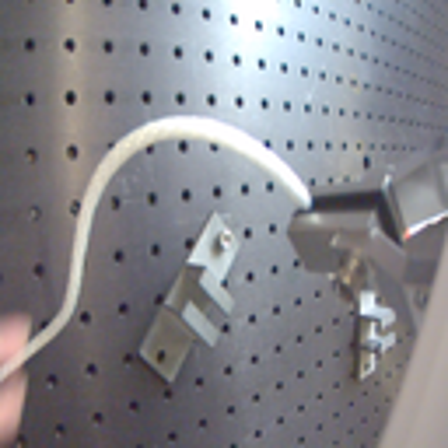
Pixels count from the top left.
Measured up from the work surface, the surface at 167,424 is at 0.0 inches.
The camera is 8.4 inches above the work surface.
